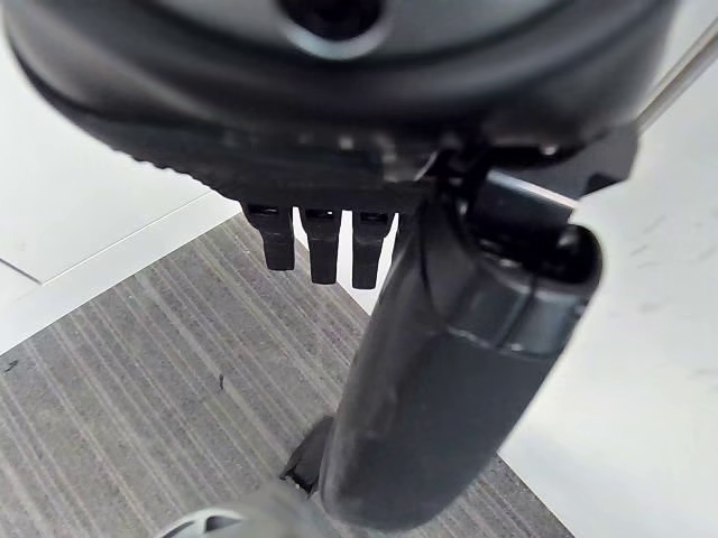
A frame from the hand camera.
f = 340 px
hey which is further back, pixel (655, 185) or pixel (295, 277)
pixel (295, 277)

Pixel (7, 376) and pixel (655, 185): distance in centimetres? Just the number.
86.5

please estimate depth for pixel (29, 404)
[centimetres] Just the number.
54.7

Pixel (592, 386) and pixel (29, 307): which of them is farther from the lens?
pixel (29, 307)

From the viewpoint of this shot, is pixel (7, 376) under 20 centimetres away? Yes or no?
no

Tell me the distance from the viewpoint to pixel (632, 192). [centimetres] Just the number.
16.1

